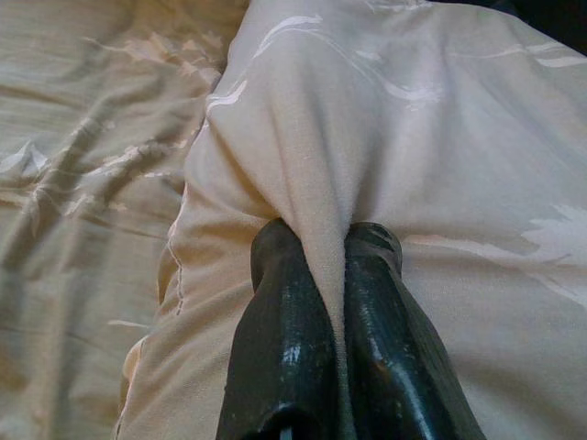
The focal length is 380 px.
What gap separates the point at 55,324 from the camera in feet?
0.864

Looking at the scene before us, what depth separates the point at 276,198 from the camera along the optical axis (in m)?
0.090

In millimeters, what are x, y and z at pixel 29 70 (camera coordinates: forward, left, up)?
(361, 260, 148)

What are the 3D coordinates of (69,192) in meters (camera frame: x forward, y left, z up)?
(0.309, 0.190, 0.023)

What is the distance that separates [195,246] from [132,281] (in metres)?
0.186

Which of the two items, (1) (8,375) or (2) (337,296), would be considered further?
(1) (8,375)

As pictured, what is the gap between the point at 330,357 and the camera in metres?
0.057

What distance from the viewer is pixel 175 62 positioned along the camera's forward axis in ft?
1.357

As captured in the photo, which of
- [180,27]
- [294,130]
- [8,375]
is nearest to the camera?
[294,130]

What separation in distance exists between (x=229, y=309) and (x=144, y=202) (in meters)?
0.241

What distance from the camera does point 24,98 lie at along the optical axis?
34.5 cm

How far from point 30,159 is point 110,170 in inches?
2.55

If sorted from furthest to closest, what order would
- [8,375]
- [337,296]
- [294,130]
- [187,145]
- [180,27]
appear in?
[180,27] > [187,145] > [8,375] > [294,130] > [337,296]

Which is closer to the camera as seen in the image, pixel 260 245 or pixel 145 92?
pixel 260 245

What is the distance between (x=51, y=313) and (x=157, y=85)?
0.248 meters

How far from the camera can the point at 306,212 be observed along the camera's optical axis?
7.9 cm

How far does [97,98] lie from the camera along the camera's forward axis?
36.5 centimetres

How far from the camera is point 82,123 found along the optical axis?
0.346 m

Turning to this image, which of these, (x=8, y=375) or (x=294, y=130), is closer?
(x=294, y=130)

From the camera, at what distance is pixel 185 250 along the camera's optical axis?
0.139 metres

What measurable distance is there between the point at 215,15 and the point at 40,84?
0.224 metres

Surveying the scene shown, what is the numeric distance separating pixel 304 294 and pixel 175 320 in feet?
0.244

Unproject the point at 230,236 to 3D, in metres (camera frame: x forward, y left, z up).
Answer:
(0.119, 0.020, -0.005)
